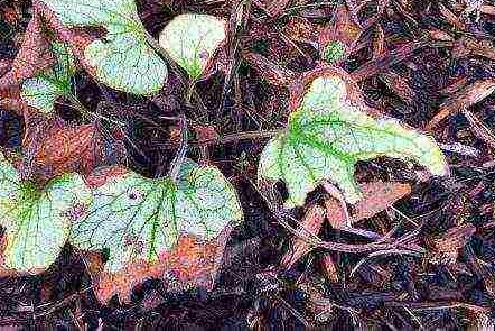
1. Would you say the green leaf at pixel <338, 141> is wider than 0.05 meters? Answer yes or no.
Yes.
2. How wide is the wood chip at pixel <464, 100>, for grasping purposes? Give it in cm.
1.2 centimeters.
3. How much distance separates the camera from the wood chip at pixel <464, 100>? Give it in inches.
31.5 inches.
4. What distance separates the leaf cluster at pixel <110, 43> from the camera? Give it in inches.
27.1 inches.
